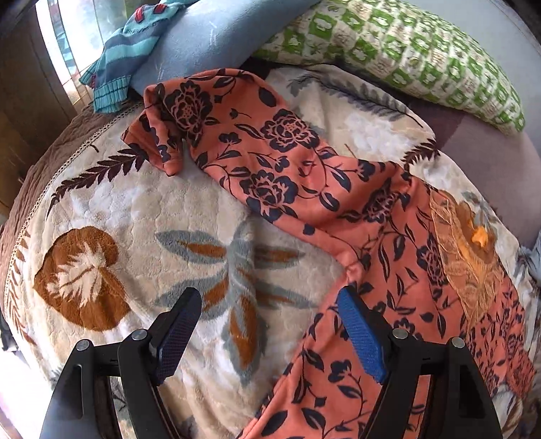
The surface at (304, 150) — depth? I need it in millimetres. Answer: ~298mm
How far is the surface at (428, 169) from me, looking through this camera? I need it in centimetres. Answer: ~36.2cm
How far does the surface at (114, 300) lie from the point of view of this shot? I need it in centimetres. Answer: ~18.4cm
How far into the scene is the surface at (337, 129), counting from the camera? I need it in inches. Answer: ~13.9in
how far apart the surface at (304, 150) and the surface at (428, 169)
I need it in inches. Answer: ~11.1in
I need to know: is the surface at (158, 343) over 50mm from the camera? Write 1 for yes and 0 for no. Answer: 1
